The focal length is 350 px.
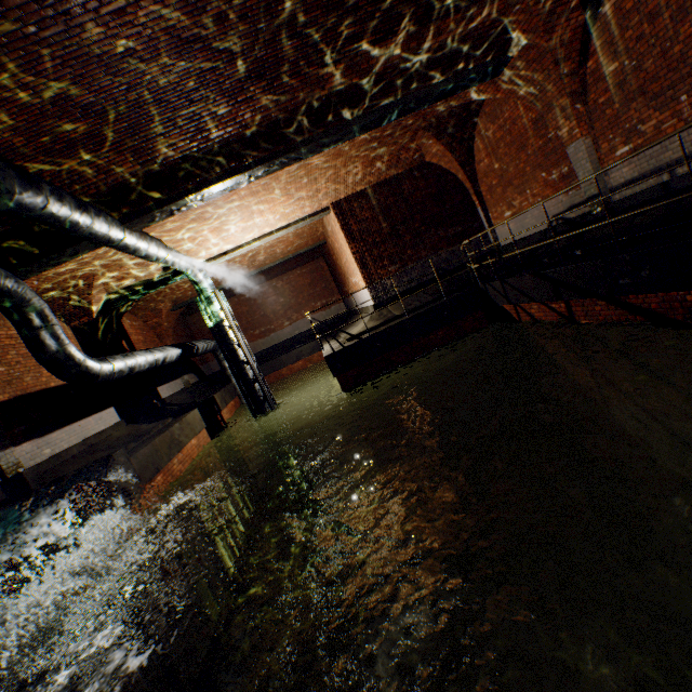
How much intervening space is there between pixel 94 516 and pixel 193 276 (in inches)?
295

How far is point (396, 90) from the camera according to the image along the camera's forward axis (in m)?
6.82

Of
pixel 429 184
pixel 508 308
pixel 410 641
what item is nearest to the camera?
pixel 410 641

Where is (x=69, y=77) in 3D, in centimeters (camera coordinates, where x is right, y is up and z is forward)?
(-319, 310, 399)

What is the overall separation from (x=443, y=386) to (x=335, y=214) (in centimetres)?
680

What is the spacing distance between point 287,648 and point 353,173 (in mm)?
12350

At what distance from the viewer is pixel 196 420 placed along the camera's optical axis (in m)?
11.2

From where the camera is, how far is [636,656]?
494 cm

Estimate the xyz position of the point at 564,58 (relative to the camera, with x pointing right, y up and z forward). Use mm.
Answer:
(4420, 5795, 6984)

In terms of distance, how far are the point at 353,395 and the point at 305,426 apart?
10.7 m

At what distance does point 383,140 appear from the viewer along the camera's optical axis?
9.55 meters

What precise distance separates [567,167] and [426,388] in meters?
6.65

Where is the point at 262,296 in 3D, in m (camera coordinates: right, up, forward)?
(-5.25, 3.08, 21.67)

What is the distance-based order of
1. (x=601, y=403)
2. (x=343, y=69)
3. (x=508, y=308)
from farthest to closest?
(x=508, y=308) → (x=601, y=403) → (x=343, y=69)

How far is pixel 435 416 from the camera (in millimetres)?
10438

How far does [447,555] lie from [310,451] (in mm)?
10786

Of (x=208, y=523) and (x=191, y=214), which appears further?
(x=208, y=523)

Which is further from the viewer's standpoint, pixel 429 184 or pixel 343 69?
pixel 429 184

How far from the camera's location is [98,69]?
4.06 meters

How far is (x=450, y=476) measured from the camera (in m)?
10.0

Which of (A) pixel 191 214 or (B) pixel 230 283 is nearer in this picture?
(A) pixel 191 214

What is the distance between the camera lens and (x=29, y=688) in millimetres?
4129

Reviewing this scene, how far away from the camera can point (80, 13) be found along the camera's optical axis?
3.31 meters
